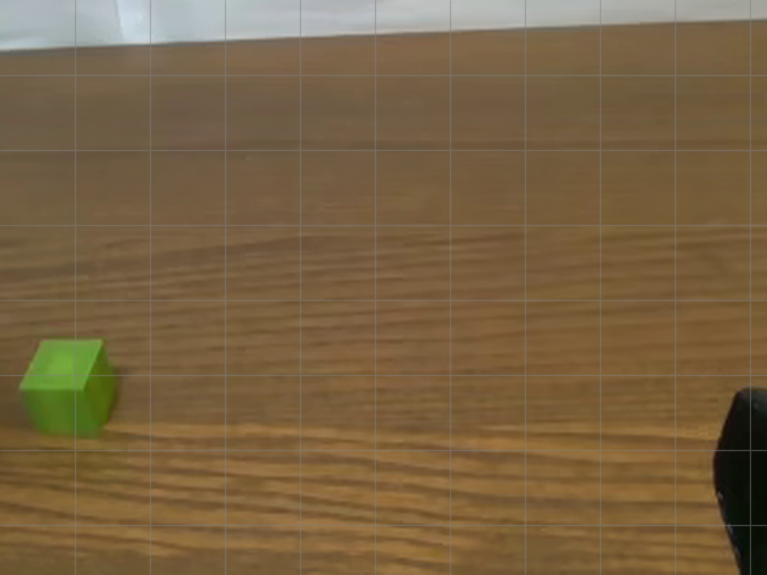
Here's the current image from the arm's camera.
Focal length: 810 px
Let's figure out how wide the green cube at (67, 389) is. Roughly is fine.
4 centimetres
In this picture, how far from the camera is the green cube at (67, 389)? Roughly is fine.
31 centimetres
